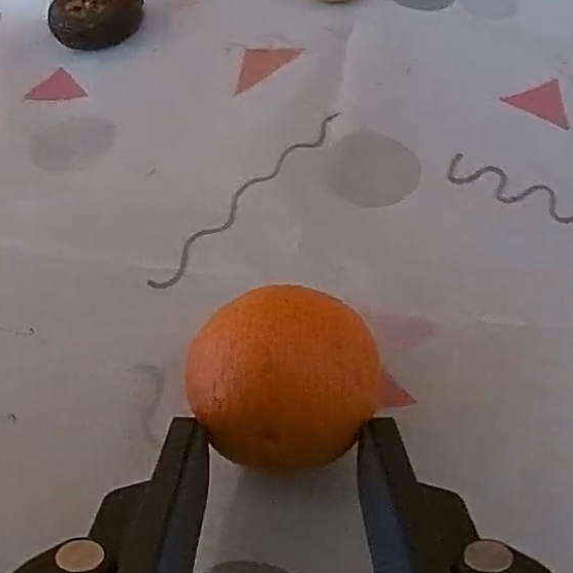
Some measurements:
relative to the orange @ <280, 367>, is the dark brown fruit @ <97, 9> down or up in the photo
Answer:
up
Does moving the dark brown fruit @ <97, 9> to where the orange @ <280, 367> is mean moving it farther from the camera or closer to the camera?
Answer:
closer
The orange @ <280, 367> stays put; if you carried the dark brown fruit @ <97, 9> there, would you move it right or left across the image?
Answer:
right
